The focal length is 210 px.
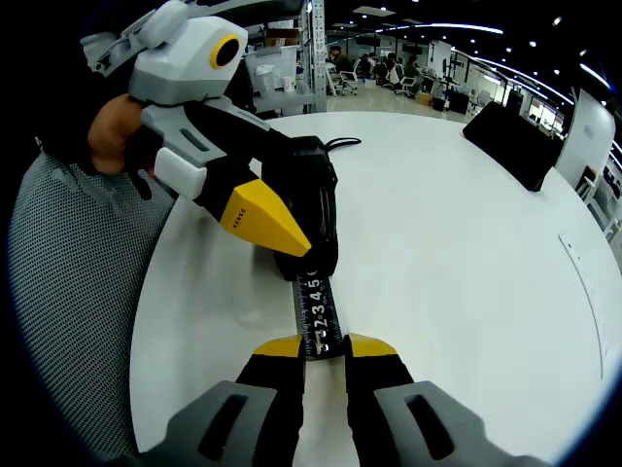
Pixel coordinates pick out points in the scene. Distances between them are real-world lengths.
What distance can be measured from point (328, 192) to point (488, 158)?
16.89 inches

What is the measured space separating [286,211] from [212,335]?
106 millimetres

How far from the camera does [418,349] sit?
0.374ft

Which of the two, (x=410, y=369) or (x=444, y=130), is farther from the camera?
(x=444, y=130)

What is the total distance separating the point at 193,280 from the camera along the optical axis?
0.155m

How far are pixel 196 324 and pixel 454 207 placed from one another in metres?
0.283

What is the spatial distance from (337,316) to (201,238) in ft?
0.499

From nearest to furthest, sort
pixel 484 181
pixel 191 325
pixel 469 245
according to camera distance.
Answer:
1. pixel 191 325
2. pixel 469 245
3. pixel 484 181

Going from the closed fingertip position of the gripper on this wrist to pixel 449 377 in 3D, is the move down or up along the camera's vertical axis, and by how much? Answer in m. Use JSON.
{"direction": "down", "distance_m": 0.033}

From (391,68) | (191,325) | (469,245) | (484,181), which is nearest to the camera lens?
(191,325)

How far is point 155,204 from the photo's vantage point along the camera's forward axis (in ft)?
0.680

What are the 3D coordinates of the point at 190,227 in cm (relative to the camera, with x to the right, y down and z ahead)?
(-14.4, -1.3, 19.9)

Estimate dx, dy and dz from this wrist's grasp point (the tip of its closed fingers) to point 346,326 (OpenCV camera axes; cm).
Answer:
(1.5, -0.3, 0.5)

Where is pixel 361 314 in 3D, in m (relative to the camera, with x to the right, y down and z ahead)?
(0.029, 0.053, 0.135)

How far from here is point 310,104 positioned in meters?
0.813

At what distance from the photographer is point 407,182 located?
0.232m

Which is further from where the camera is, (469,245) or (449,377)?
(469,245)

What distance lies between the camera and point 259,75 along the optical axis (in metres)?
0.693

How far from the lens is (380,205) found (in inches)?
8.09

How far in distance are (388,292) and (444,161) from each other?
25.8 cm

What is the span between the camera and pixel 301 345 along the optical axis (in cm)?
9.3

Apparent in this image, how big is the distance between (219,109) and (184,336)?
0.181 metres

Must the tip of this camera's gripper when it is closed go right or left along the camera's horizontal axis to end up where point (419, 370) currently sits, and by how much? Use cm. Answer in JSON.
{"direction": "right", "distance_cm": 6.2}

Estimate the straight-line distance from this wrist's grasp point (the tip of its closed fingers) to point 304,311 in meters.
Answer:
0.020

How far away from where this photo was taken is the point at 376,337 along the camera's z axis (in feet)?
0.405

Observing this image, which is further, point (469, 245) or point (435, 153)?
point (435, 153)

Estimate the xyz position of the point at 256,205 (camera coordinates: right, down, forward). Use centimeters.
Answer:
(-3.1, -1.6, 9.8)
